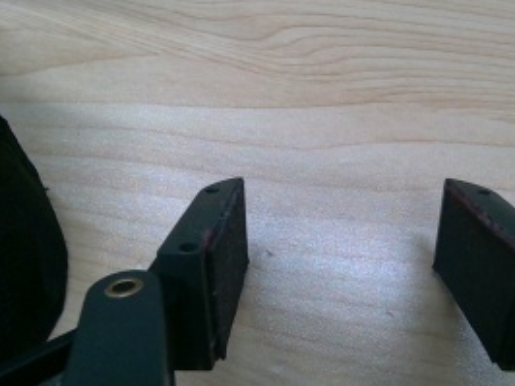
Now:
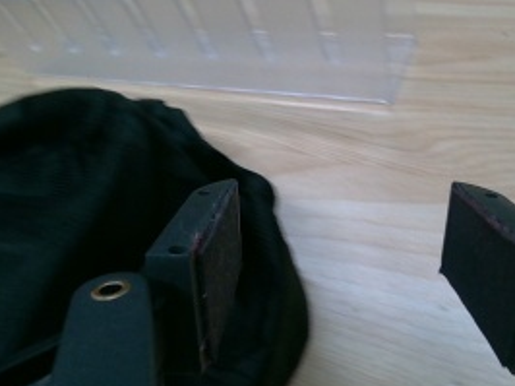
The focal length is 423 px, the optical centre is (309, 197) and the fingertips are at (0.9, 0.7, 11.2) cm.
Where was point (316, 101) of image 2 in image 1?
out of view
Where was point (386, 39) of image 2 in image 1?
out of view
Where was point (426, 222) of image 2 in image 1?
[257, 133]
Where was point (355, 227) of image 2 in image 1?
[155, 142]
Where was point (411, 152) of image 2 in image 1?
[246, 42]
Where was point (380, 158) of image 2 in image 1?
[203, 48]
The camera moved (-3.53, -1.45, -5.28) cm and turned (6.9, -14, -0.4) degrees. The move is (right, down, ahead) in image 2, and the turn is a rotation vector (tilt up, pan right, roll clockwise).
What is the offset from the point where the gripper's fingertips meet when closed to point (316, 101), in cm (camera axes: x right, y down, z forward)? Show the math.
In image 1: out of view, so can't triangulate
Depth ≈ 24.4 cm
Right of the camera = (x − centre x) × depth ÷ focal length = (316 − 309) × 24.4 ÷ 423 = 0.4 cm
Down from the camera = (y − centre y) × depth ÷ focal length = (101 − 197) × 24.4 ÷ 423 = -5.5 cm
Offset = (right, down, depth) − fingertips = (0.4, -5.5, 24.4) − (0.9, 0.7, 11.2) = (-0.5, -6.2, 13.2) cm
Would closing now pinch that exact spot? no
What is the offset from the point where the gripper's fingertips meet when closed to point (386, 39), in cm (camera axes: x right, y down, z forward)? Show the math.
In image 1: out of view, so can't triangulate
Depth ≈ 20.2 cm
Right of the camera = (x − centre x) × depth ÷ focal length = (386 − 309) × 20.2 ÷ 423 = 3.7 cm
Down from the camera = (y − centre y) × depth ÷ focal length = (39 − 197) × 20.2 ÷ 423 = -7.5 cm
Offset = (right, down, depth) − fingertips = (3.7, -7.5, 20.2) − (0.9, 0.7, 11.2) = (2.8, -8.2, 9.0) cm
Would closing now pinch that exact spot? no
